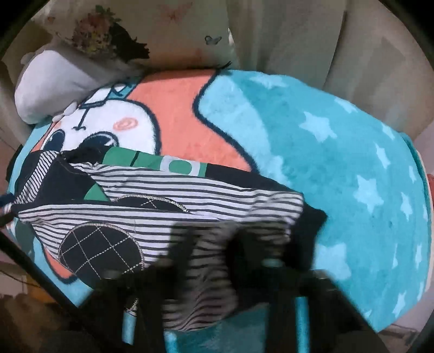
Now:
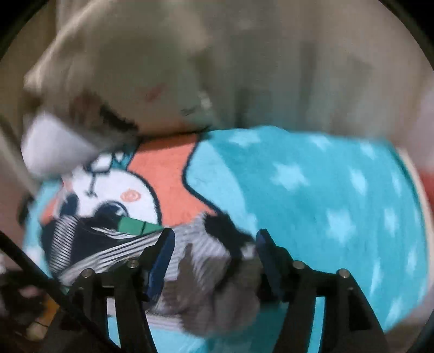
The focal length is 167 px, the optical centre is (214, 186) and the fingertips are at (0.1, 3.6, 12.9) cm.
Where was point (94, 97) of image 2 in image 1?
[105, 15]
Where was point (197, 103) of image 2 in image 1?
[224, 32]
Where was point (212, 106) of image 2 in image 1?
[234, 46]
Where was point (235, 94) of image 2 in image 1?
[260, 39]
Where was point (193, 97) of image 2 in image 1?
[221, 24]
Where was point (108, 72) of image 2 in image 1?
out of view
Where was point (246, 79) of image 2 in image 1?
[274, 28]
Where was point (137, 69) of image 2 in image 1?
out of view
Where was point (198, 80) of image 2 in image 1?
[226, 9]
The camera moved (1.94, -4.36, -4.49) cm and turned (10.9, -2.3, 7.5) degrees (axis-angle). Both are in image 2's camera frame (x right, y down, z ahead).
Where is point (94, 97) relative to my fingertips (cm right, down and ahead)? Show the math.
In image 1: (105, 15)
Lens distortion: too large to triangulate
Depth ≈ 18.5 cm
Right of the camera ≈ -19.2 cm
Down from the camera ≈ -14.2 cm
From the fingertips = (right, down, depth) - fingertips = (-19.2, -14.2, 18.5) - (0.1, 3.6, 12.9) = (-19.3, -17.8, 5.6) cm
Would closing now pinch that exact spot? no
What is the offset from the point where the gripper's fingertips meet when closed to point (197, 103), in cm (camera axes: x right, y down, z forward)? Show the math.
In image 1: (224, 32)
Lens distortion: too large to triangulate
Depth ≈ 27.5 cm
Right of the camera ≈ -3.0 cm
Down from the camera ≈ -15.2 cm
From the fingertips = (right, down, depth) - fingertips = (-3.0, -15.2, 27.5) - (0.1, 3.6, 12.9) = (-3.1, -18.8, 14.6) cm
Would closing now pinch that exact spot? no
